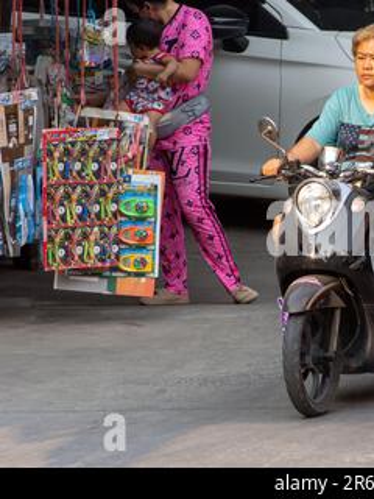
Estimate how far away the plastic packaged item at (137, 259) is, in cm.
1644.2
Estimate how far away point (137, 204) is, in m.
16.442
